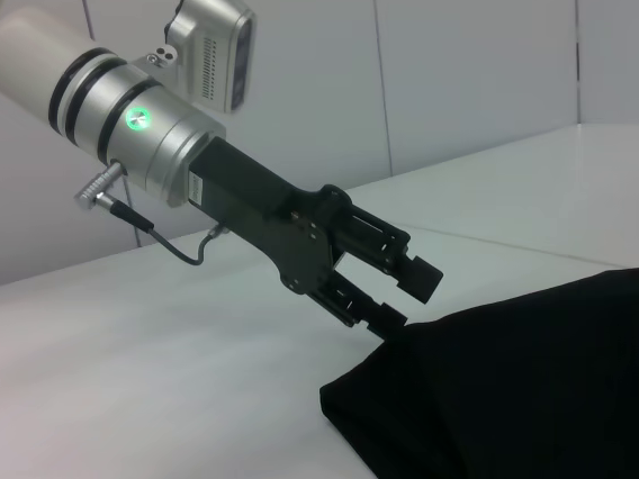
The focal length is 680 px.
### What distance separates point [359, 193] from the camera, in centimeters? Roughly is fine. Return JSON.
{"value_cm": 90}

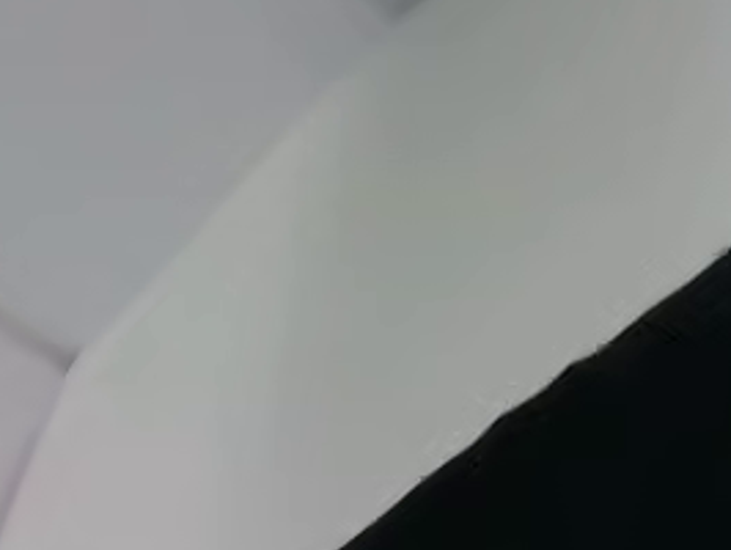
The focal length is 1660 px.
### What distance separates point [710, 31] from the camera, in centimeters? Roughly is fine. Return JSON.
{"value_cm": 62}

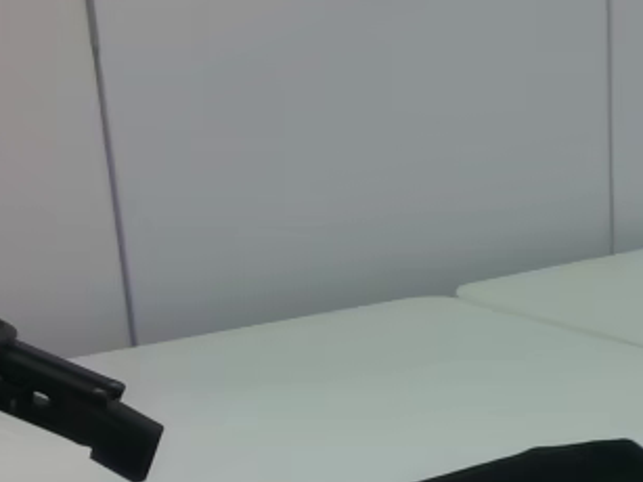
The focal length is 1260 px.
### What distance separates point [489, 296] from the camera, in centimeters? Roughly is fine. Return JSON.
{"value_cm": 86}

